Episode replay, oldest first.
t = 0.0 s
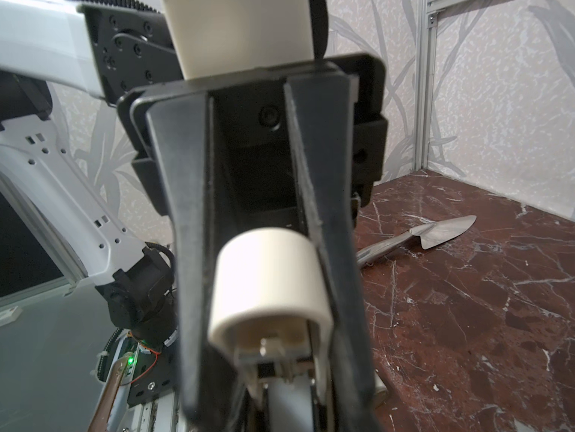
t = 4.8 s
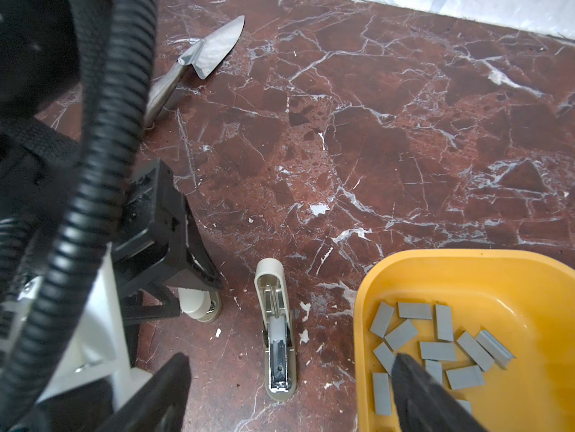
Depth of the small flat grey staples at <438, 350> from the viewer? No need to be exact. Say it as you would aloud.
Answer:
Eight inches.
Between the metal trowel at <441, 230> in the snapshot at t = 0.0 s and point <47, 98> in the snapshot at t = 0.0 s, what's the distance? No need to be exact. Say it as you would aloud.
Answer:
Twenty-five inches.
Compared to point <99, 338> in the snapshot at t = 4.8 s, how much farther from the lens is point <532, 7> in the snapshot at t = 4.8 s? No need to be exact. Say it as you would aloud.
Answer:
Ten inches.
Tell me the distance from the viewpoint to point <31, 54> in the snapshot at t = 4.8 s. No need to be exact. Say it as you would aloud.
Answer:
Three inches.
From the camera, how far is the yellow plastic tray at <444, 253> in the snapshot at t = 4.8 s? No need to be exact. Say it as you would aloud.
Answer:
Seven inches.
